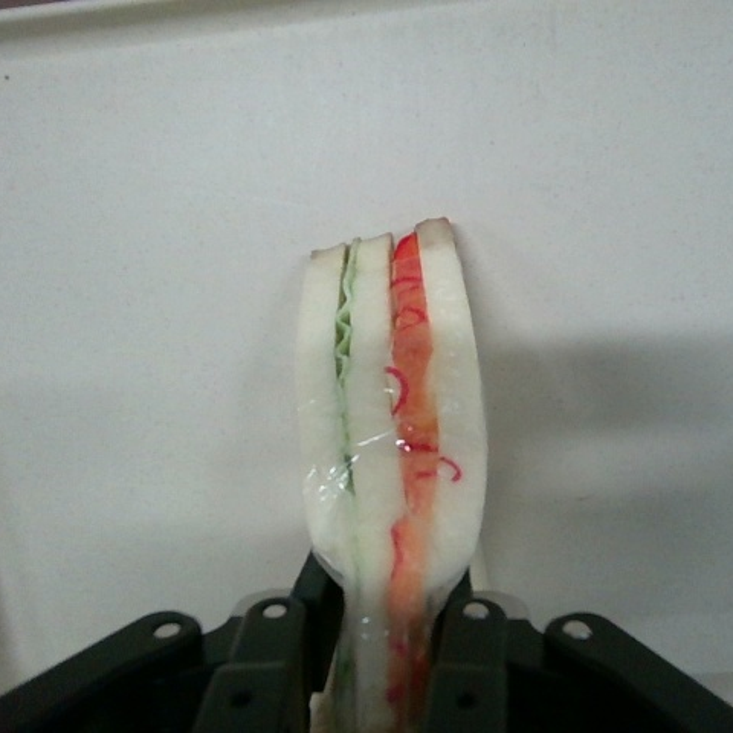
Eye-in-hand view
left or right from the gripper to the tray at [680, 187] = Right.
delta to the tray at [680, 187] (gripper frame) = Right: 9.0 cm / up: 10.7 cm / forward: 4.3 cm.
